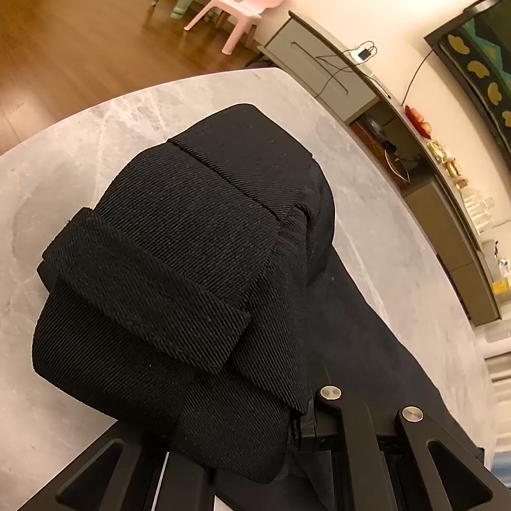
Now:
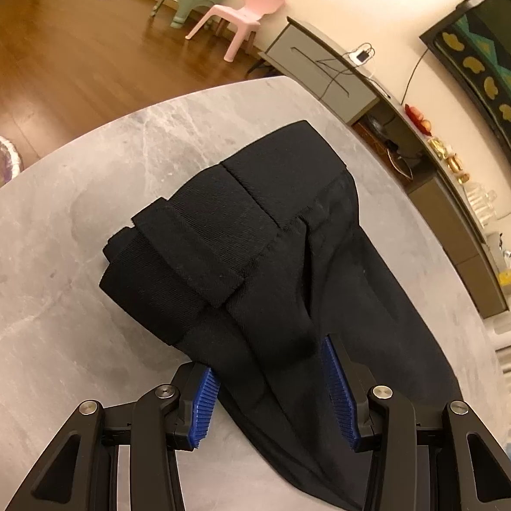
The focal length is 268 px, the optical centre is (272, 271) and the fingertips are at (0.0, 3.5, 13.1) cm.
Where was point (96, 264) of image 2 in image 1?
[33, 285]
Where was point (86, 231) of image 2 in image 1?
[25, 245]
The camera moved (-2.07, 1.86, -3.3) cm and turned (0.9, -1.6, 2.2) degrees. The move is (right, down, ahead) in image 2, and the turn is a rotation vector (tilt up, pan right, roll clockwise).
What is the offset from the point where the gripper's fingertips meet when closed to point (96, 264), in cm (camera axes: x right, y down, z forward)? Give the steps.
In image 1: (33, 285)
Lens distortion: too large to triangulate
Depth by eye ≈ 14.5 cm
Right of the camera ≈ -11.3 cm
Down from the camera ≈ -0.5 cm
Offset = (right, down, depth) − fingertips = (-11.3, -0.5, 14.5) − (0.0, 3.5, 13.1) = (-11.3, -4.0, 1.4) cm
Between the fingers? no
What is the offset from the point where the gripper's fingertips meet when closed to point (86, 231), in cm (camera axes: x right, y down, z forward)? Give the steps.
In image 1: (25, 245)
Lens distortion: too large to triangulate
Depth by eye ≈ 14.7 cm
Right of the camera ≈ -12.5 cm
Down from the camera ≈ -2.7 cm
Offset = (right, down, depth) − fingertips = (-12.5, -2.7, 14.7) − (0.0, 3.5, 13.1) = (-12.5, -6.2, 1.6) cm
Between the fingers? no
